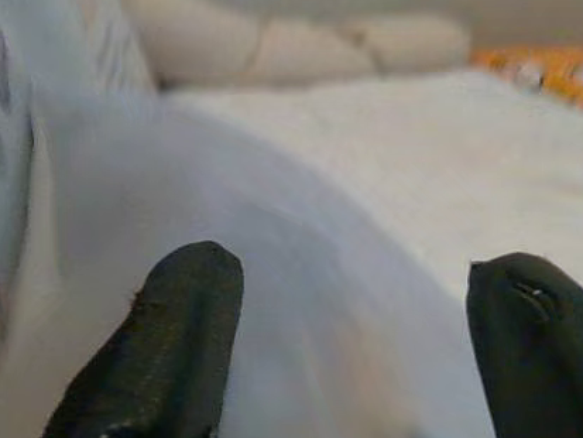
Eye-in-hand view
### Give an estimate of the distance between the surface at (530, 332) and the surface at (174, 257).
5.4 cm

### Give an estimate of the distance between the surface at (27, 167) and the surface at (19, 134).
1.4 cm

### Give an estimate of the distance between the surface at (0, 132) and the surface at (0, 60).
3.8 cm

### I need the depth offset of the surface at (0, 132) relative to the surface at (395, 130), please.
-63.0 cm

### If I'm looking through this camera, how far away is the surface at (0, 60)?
24.4 cm

